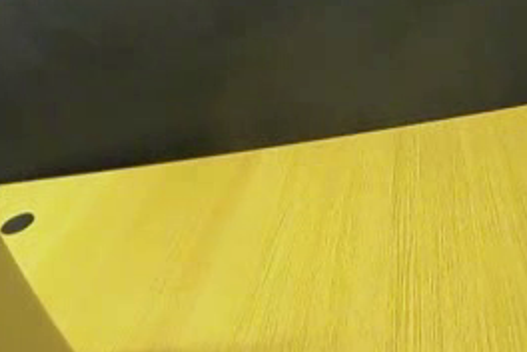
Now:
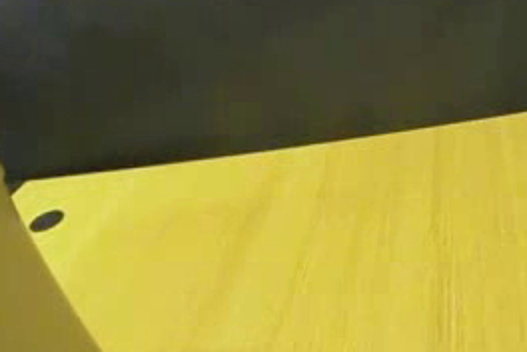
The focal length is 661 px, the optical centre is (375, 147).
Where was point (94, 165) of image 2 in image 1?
[65, 168]
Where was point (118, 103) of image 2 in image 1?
[87, 107]
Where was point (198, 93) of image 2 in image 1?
[165, 97]
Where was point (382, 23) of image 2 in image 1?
[344, 26]
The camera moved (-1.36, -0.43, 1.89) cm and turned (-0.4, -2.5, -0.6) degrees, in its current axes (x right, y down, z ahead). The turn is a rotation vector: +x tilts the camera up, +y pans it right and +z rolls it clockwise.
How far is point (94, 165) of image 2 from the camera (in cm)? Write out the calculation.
Same point in image 1: (65, 168)
Lens distortion: too large to triangulate
Depth ≈ 118.5 cm
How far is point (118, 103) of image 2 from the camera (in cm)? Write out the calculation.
Same point in image 1: (87, 107)
Lens distortion: too large to triangulate
Depth ≈ 112.1 cm
